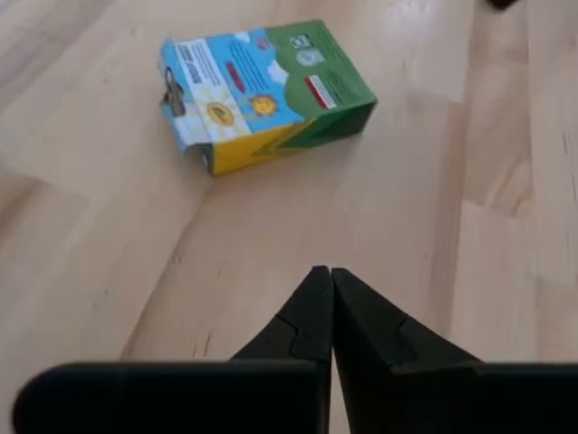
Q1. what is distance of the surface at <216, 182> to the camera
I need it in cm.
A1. I'd say 20.7 centimeters.

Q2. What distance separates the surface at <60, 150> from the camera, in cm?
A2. Approximately 20.1 centimeters.

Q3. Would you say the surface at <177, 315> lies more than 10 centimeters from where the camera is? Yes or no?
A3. Yes.

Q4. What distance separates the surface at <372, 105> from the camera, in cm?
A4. That's 21.8 centimeters.

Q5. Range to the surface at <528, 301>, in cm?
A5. Roughly 20.3 centimeters.

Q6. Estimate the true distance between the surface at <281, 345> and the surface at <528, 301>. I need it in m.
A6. About 0.191 meters, straight-line.

